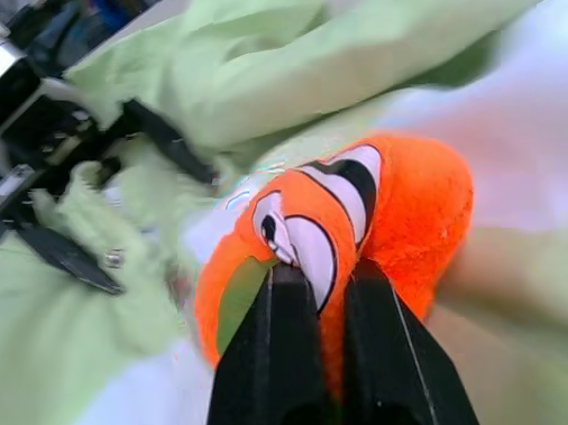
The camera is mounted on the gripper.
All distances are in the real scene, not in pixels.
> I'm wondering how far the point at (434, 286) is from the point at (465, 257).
Estimated: 0.4 inches.
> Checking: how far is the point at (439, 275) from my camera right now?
I'd say 4.1 inches.
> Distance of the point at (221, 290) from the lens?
Around 3.7 inches.
